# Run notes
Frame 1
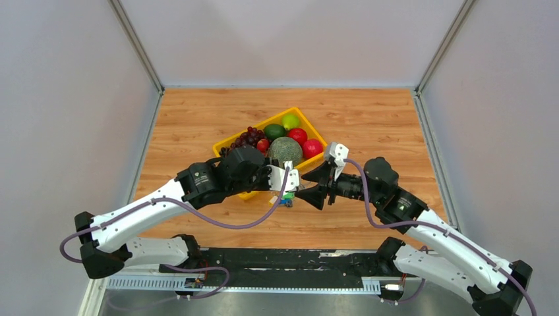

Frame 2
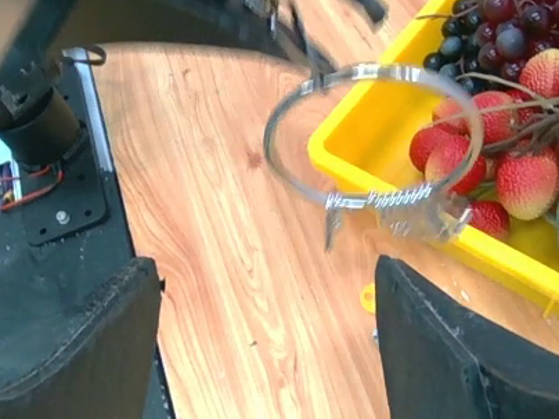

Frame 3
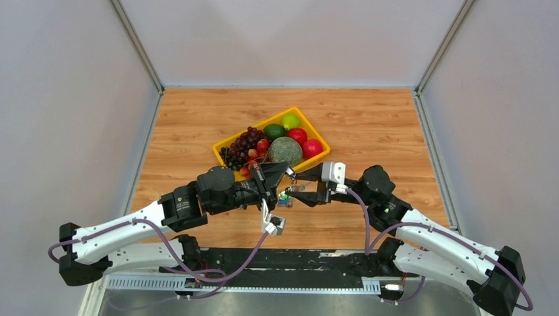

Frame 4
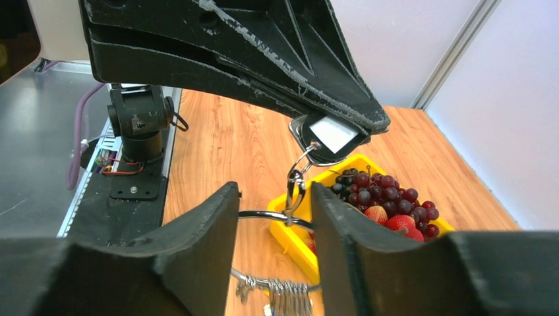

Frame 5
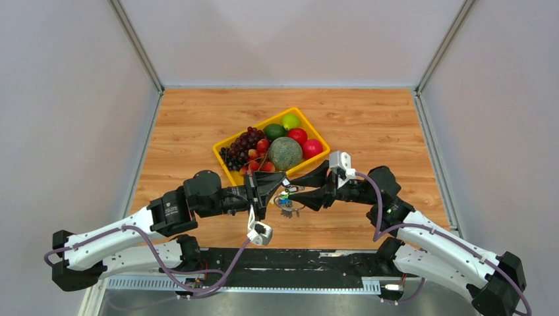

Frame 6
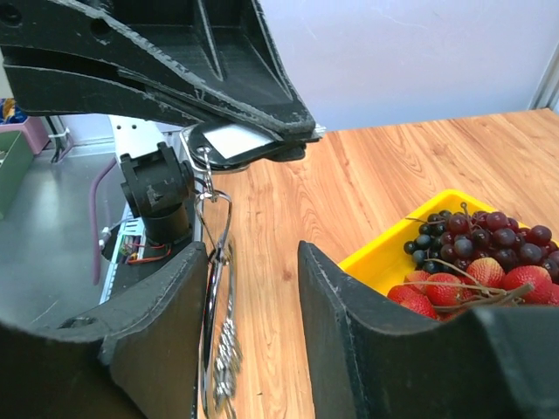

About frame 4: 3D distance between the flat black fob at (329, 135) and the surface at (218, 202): 5.2 cm
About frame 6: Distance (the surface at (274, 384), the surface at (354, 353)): 36.8 cm
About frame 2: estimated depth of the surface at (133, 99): 55.6 cm
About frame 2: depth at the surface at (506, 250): 34.9 cm
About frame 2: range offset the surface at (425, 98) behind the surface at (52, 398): 40.7 cm
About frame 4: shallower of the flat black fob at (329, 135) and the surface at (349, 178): the flat black fob at (329, 135)
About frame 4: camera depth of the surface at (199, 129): 59.3 cm
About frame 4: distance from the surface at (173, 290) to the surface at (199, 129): 55.8 cm
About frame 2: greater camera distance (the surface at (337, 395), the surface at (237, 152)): the surface at (237, 152)
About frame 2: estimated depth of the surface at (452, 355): 8.6 cm
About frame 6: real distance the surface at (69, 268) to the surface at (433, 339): 57.2 cm
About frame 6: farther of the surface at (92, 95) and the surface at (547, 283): the surface at (547, 283)
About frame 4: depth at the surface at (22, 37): 10.8 cm
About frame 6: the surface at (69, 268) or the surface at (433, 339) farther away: the surface at (69, 268)
